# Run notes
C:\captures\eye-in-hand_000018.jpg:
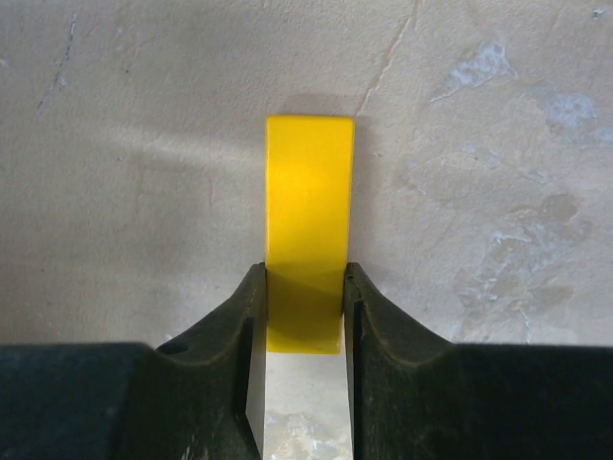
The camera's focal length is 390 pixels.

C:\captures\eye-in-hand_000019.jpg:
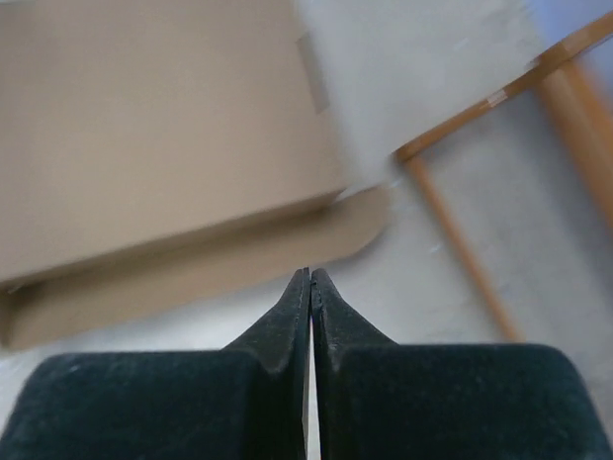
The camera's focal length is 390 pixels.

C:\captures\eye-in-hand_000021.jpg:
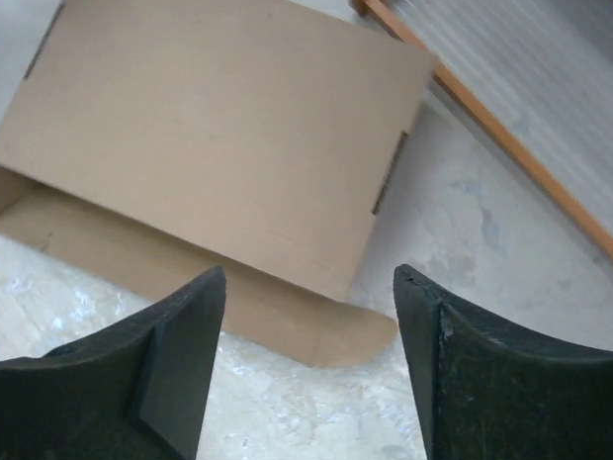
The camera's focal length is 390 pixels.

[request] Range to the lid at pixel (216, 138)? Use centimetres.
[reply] 25.9
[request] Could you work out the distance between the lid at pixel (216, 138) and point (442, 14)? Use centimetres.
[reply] 23.1
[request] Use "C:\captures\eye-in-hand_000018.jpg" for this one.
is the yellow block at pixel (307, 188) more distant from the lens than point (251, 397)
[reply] Yes
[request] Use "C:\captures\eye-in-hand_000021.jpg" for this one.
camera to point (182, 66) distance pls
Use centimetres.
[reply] 26.5
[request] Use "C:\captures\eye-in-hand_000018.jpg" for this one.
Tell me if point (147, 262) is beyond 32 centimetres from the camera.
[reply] No
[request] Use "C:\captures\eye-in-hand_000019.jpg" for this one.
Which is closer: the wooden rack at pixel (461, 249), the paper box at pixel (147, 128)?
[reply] paper box
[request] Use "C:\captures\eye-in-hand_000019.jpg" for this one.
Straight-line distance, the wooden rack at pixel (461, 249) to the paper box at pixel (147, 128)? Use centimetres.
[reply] 27.2
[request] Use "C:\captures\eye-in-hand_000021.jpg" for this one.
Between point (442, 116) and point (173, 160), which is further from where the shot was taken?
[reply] point (442, 116)
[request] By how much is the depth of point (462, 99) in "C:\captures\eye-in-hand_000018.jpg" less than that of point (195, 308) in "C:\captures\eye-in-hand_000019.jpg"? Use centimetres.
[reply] 18.2
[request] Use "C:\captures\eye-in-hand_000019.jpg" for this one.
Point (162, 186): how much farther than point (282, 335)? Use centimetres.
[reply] 18.0
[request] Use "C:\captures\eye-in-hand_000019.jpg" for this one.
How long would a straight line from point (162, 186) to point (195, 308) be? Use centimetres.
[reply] 10.9
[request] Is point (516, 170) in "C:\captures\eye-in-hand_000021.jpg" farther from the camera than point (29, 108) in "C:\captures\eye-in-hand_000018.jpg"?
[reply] Yes
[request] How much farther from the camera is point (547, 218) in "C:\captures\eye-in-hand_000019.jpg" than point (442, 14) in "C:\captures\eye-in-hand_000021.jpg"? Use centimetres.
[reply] 5.7
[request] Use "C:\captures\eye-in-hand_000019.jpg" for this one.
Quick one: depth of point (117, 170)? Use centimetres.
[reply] 25.8
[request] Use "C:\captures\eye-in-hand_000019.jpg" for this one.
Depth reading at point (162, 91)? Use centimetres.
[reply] 26.9
